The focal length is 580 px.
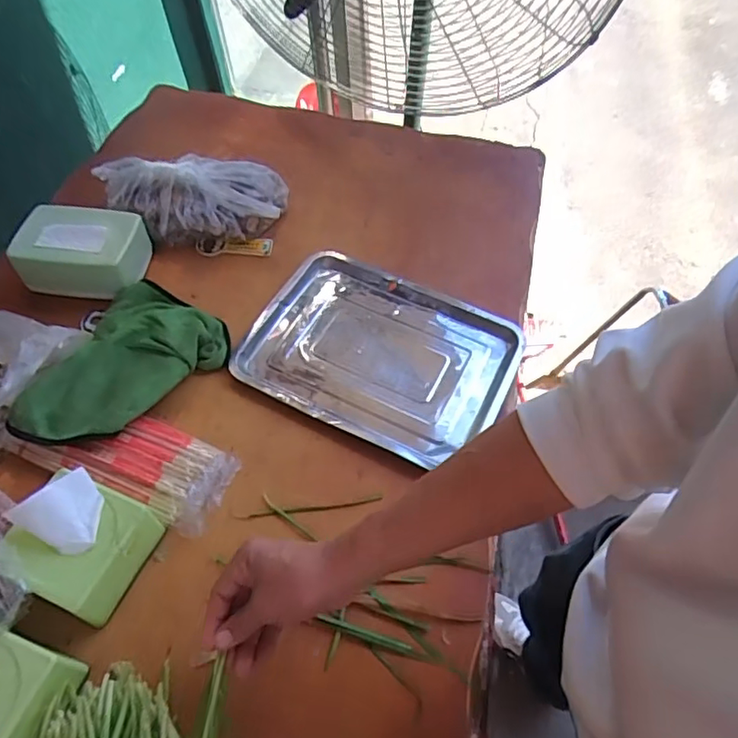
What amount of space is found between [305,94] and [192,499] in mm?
1633

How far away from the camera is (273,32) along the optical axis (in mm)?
1091

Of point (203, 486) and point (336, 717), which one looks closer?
point (336, 717)

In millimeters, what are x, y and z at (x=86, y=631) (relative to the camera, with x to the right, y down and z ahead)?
(-279, 260, 584)

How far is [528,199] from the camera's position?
947 millimetres

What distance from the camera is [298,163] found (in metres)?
1.00

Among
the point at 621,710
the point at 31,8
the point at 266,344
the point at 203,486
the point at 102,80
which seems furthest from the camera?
the point at 102,80

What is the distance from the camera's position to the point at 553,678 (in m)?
1.17

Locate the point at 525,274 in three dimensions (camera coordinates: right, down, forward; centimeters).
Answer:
(25.6, -15.4, 93.1)

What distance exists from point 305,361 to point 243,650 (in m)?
0.37

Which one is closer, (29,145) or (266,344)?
(266,344)

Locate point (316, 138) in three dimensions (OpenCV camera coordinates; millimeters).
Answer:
(-95, -419, 1043)

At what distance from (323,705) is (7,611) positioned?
29.6 cm

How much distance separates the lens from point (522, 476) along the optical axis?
0.45 meters

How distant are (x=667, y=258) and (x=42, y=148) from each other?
179.9 cm

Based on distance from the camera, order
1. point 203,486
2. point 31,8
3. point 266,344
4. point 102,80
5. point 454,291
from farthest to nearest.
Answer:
point 102,80 > point 31,8 > point 454,291 > point 266,344 > point 203,486

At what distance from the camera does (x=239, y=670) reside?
1.628ft

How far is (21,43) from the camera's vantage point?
104.7cm

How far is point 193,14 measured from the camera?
57.22 inches

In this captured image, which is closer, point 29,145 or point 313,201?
point 313,201

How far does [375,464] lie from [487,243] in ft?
1.53

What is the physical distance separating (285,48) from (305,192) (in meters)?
0.38

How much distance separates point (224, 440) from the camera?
27.93 inches
